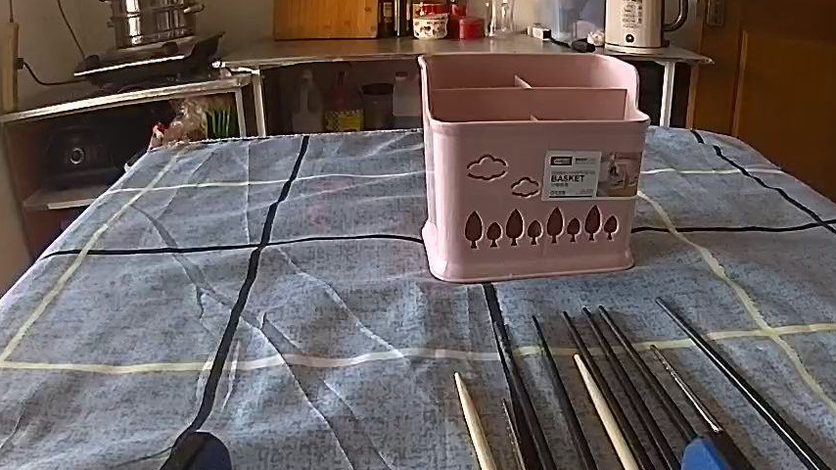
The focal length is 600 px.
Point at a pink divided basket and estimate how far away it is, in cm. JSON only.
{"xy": [531, 167], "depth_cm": 38.1}
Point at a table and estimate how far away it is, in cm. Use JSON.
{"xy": [75, 368], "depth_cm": 30.7}
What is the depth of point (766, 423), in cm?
27.3
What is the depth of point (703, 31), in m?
1.429
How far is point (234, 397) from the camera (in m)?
0.298
